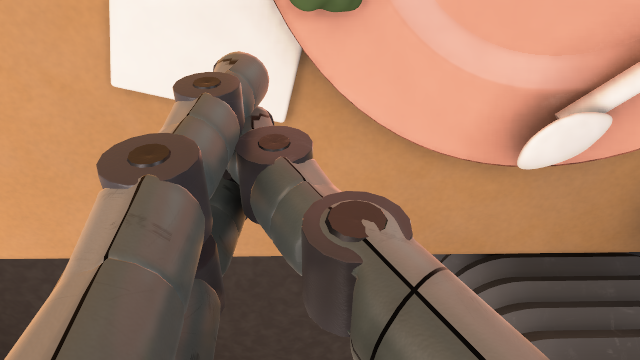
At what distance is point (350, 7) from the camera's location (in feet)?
0.87

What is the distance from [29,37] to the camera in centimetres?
30.1

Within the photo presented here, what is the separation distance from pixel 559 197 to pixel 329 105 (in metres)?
0.23

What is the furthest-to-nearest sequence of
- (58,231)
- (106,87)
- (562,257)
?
1. (562,257)
2. (58,231)
3. (106,87)

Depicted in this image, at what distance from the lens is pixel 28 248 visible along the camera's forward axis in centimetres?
41.7

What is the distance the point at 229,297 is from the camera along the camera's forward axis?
156.0 cm

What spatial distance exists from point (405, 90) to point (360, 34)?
2.07 inches

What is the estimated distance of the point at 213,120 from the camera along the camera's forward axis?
3.64 inches

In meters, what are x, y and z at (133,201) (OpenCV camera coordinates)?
(-0.028, 0.003, 0.065)

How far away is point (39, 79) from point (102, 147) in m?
0.07

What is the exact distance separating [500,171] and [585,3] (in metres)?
0.14

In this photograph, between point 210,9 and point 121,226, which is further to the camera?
point 210,9

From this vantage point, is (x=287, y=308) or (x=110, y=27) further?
(x=287, y=308)

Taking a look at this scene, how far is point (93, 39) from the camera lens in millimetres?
303

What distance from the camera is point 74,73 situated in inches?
12.47

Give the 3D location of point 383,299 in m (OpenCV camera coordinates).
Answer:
(0.009, 0.018, 0.065)

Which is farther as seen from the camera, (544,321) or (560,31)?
(544,321)

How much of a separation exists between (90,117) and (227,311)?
1385 millimetres

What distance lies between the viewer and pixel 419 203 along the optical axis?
15.62 inches

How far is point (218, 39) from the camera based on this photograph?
299 millimetres

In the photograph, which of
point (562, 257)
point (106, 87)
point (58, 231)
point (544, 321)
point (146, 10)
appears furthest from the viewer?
point (562, 257)

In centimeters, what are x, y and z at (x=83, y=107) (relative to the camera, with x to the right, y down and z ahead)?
(-18.1, -5.5, 33.3)

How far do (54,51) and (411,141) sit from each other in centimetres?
26.6
